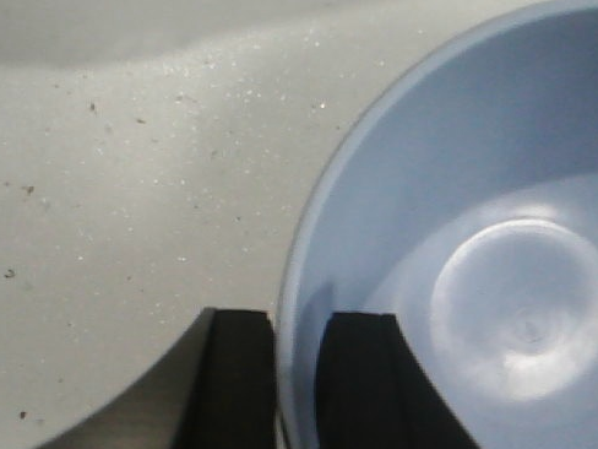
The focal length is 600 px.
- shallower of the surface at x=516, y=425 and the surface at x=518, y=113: The surface at x=518, y=113
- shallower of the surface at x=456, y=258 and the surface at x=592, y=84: The surface at x=592, y=84
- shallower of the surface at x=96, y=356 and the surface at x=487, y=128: The surface at x=487, y=128
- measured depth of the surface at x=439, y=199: 15 centimeters
